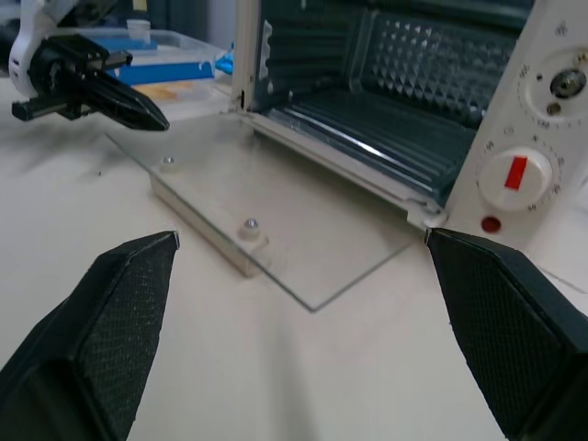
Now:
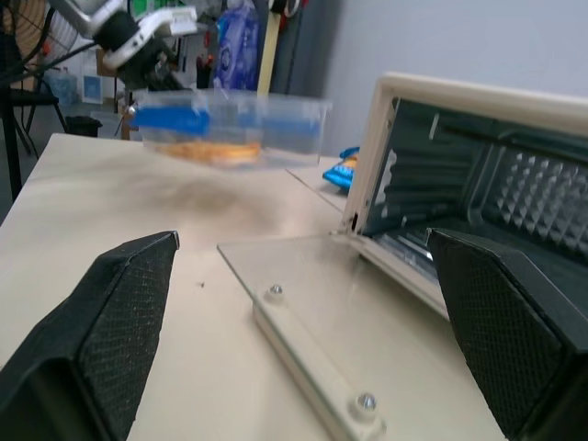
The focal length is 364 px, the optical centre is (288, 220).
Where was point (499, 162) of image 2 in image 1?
[371, 28]
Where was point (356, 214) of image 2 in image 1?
[242, 92]
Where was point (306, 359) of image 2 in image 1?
[203, 211]
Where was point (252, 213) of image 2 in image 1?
hidden
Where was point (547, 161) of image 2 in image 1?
[409, 23]
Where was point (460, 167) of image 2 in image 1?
[337, 37]
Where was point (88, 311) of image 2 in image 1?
on the gripper
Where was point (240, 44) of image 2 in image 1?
out of view
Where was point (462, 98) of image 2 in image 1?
out of view
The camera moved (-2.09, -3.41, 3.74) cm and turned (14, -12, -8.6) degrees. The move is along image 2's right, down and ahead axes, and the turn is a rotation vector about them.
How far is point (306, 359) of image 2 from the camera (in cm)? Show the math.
In image 1: (203, 211)
Lens distortion: small
With the camera's turn undone = (203, 211) rotated by (-14, 12, 8.6) degrees = (275, 293)
Shift in y = 293 - 359 = -66 px
Pixels from centre = 293 - 220 = 73 px
Depth = (focal length * move down - pixels from centre * move ahead) / shift = (364 * (-3.41) - 73 * 3.74) / (-66) = (-1241.24 - 273.02) / (-66) = -1514.26 / (-66) = 22.9 cm
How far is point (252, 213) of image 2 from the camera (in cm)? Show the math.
In image 1: hidden, so can't triangulate
Depth: about 46.3 cm
